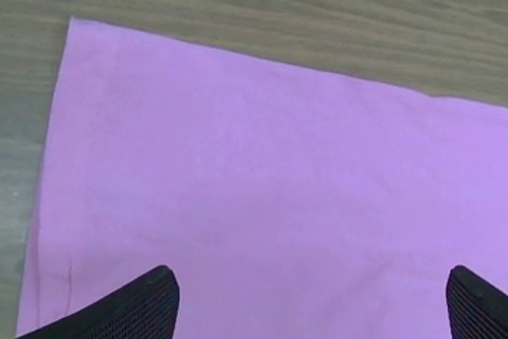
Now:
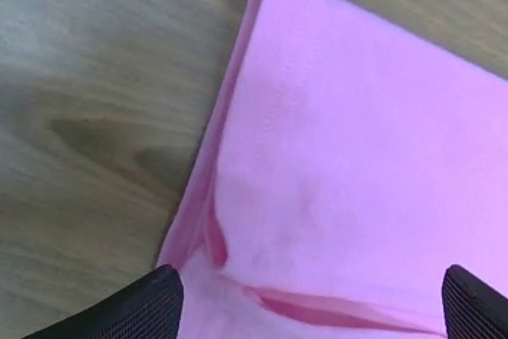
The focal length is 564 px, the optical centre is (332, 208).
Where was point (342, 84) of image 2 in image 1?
[151, 169]
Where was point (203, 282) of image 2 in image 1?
out of view
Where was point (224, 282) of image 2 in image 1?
hidden
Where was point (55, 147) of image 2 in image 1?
out of view
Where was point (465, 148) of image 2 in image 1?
[274, 182]
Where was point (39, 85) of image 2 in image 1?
out of view
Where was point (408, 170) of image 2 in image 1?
[230, 213]
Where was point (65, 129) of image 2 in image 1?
out of view
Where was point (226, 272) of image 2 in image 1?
hidden
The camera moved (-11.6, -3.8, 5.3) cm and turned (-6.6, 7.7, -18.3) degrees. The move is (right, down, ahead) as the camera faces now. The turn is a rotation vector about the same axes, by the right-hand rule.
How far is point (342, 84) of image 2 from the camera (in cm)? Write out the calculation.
Same point in image 1: (151, 169)
Lens distortion: small
Corrected for the turn = (151, 169) rotated by (6.6, -7.7, 18.3) degrees = (94, 28)
Parallax in x = 94 − 342 = -248 px
Pixels from centre = 94 − 332 = -238 px
Depth = (focal length × move right − pixels from centre × move ahead) / parallax = (564 × (-11.6) − (-238) × 5.3) / (-248) = (-6542.4 − (-1261.4)) / (-248) = -5281 / (-248) = 21.3 cm
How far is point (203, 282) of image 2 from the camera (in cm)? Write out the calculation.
Same point in image 1: out of view, so can't triangulate
Estimated depth ≈ 20.4 cm
